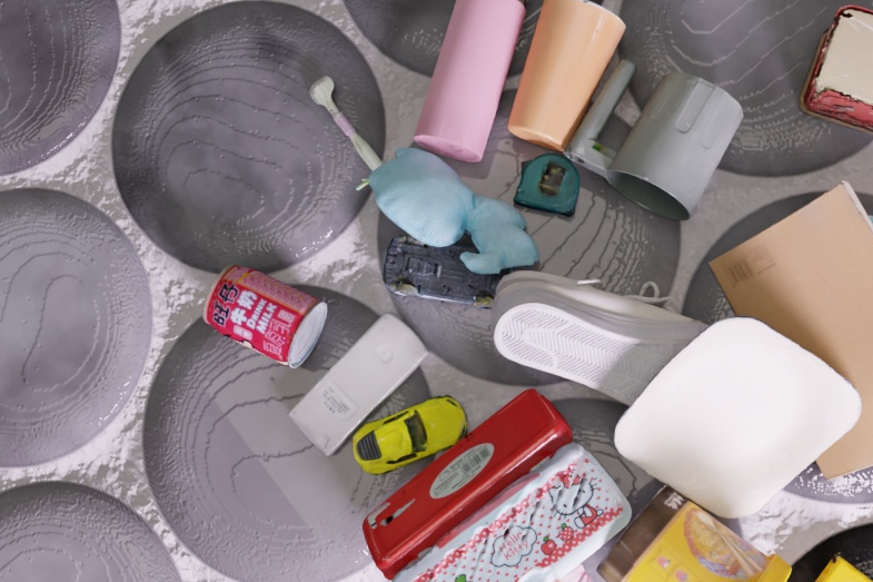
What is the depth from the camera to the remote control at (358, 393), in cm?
92.1
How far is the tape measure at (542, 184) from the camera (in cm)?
92.4
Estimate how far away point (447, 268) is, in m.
0.901
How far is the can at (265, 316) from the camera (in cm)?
91.9
